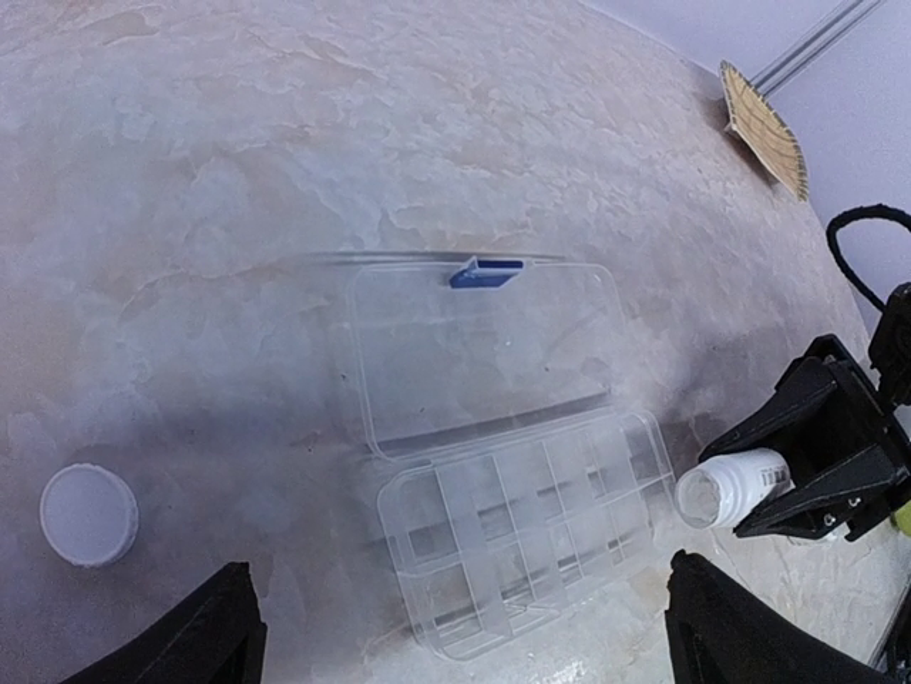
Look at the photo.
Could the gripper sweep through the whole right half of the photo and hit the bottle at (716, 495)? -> yes
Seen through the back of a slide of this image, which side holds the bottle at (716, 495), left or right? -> left
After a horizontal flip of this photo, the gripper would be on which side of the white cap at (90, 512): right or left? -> left
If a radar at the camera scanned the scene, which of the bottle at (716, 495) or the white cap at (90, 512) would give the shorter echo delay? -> the white cap
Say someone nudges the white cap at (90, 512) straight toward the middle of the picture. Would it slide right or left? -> right
